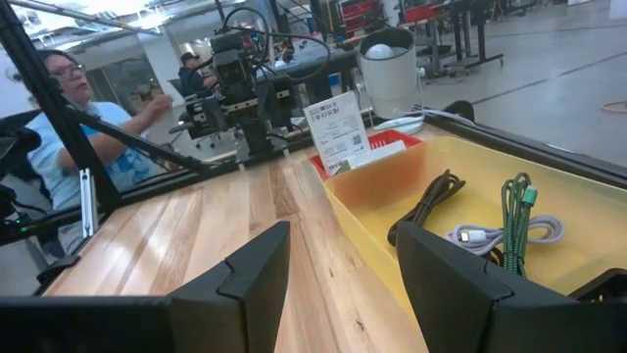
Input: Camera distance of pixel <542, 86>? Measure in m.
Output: Pixel <542, 86> sits about 3.026 meters away.
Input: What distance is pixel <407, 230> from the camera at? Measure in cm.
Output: I'd estimate 9.8 centimeters.
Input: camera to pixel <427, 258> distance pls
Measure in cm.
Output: 8.3 centimeters.
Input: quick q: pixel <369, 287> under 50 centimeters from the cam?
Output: yes
